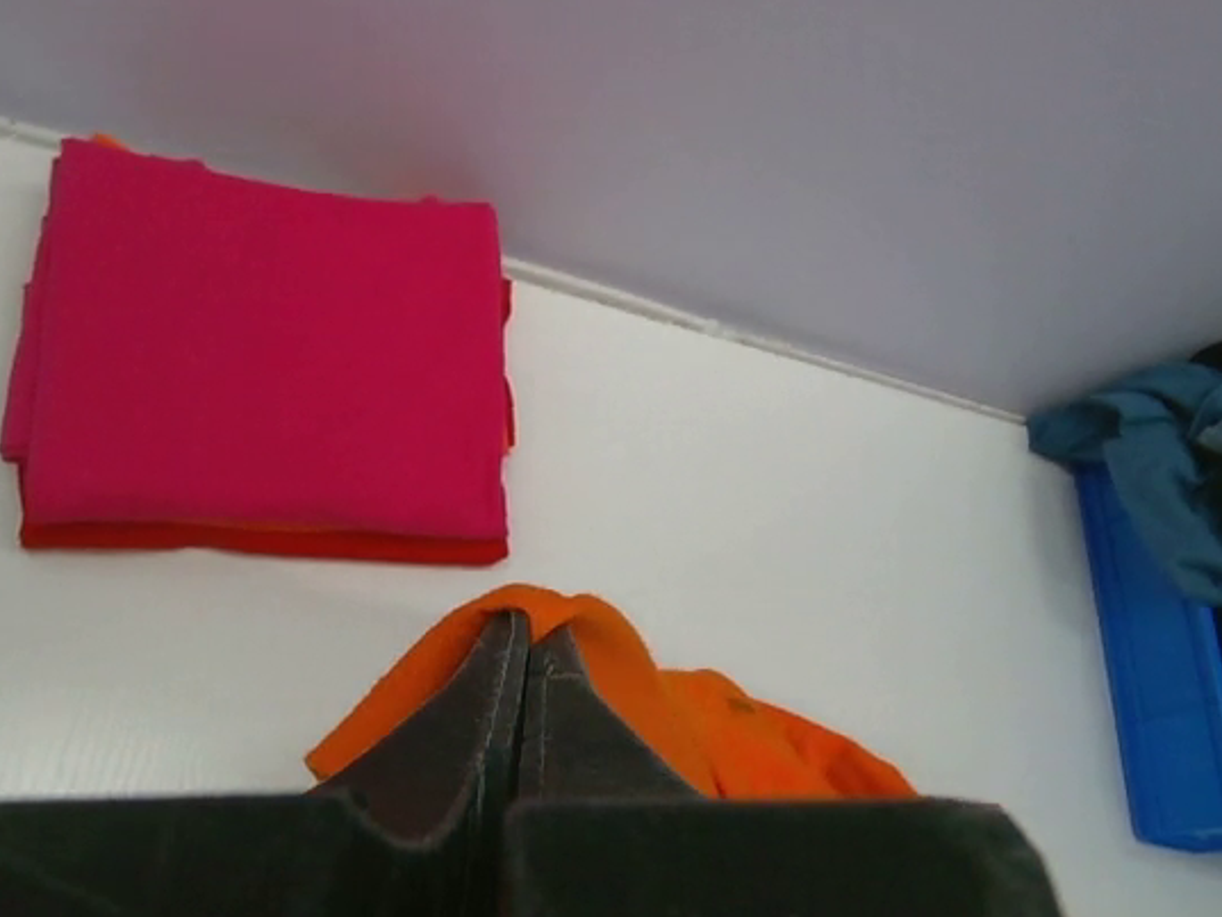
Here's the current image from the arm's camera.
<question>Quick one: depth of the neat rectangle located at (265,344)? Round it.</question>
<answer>48cm from the camera.</answer>
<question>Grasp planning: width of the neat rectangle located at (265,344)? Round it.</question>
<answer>I'd say 26cm.</answer>
